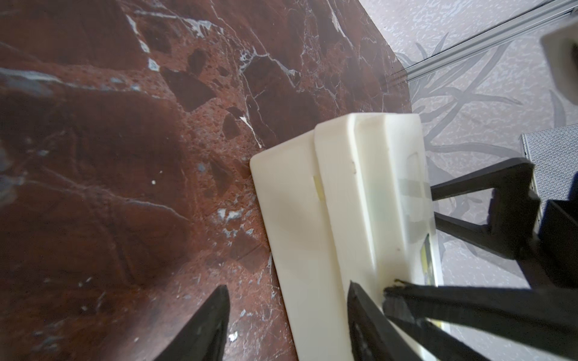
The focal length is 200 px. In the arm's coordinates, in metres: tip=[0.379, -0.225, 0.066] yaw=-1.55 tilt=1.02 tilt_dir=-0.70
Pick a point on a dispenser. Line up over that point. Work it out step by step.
Dispenser: pixel (312, 219)
Where the gripper would land: (227, 277)
Error right in the picture ≈ 0.021 m
Error up in the picture ≈ 0.033 m
Picture right, in the arm's axes = (cos(yaw), sin(yaw)) = (cos(-1.55), sin(-1.55)) = (0.021, -1.000)
Picture up, in the arm's axes = (-sin(yaw), cos(yaw)) = (1.000, 0.021)
Move = error right × picture right + error up × picture up = 0.021 × (0.021, -1.000) + 0.033 × (1.000, 0.021) = (0.033, -0.020) m
Target = tip + move = (0.379, -0.225) + (0.033, -0.020) = (0.412, -0.245) m
Length of the move = √(0.033² + (-0.020)²) = 0.039 m
Lined up before moving (within 0.02 m)? 0.039 ≥ 0.02, so no
